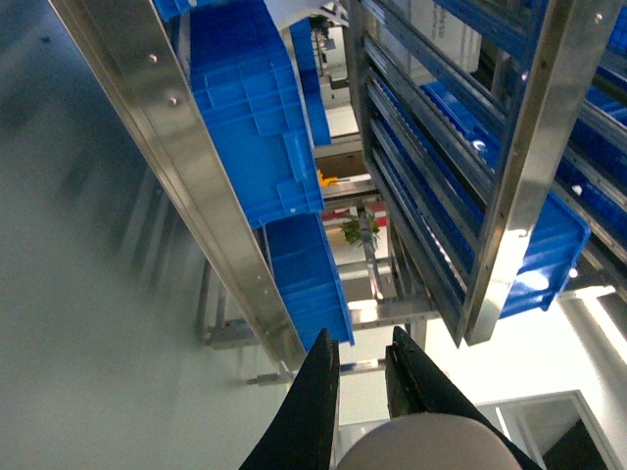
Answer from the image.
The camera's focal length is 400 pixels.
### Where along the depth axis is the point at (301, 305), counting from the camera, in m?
0.992 meters

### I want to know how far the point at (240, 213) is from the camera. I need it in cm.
67.2 centimeters

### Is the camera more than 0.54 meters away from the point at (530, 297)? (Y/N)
Y

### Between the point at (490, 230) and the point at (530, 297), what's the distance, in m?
0.372 meters

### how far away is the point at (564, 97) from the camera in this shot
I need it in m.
0.573 meters

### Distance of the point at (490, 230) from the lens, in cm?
79.4 centimeters

